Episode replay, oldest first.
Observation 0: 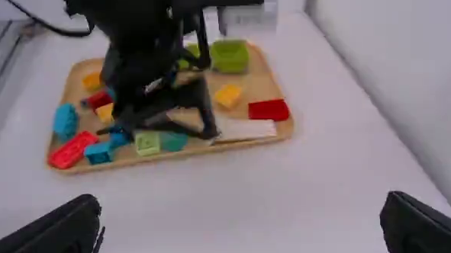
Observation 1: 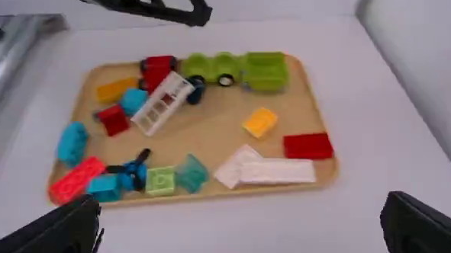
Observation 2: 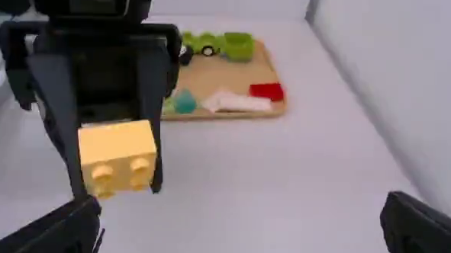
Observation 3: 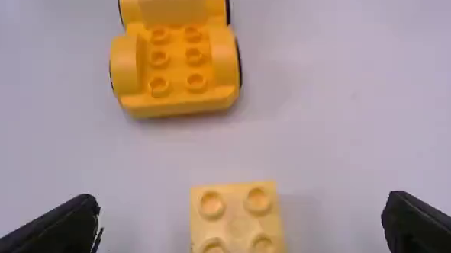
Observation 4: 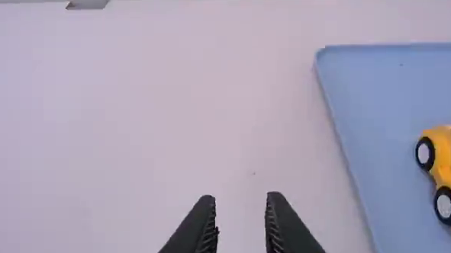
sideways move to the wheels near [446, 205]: Right by 15.6cm.
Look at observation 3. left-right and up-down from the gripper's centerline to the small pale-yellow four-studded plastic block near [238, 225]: Left by 0.1cm; down by 1.4cm.
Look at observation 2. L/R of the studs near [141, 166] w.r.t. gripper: Left.
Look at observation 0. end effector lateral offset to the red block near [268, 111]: Right by 4.5cm.
